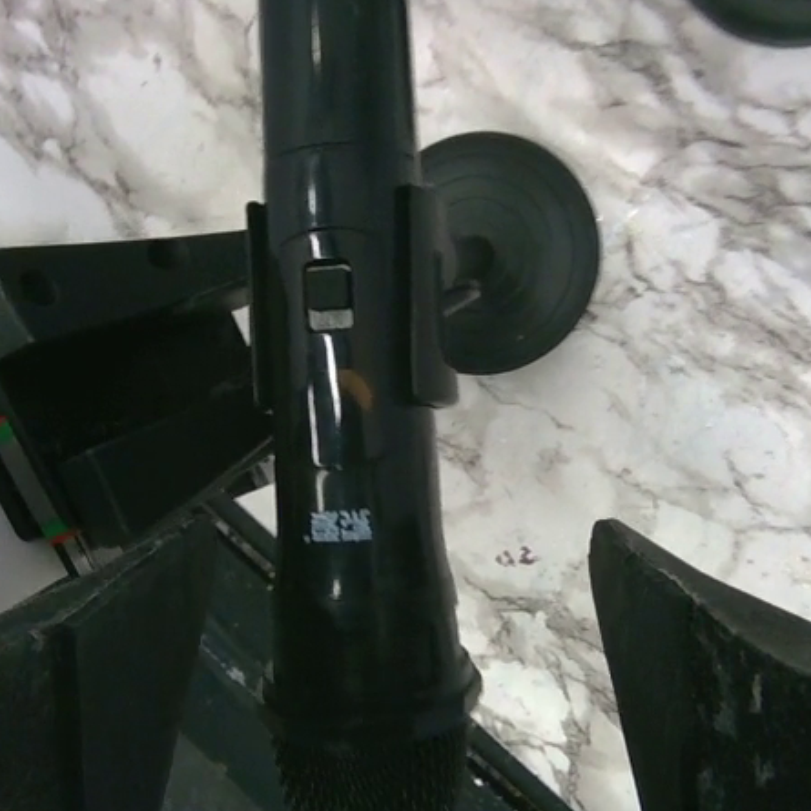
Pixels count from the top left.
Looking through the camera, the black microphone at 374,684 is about thirteen centimetres away.
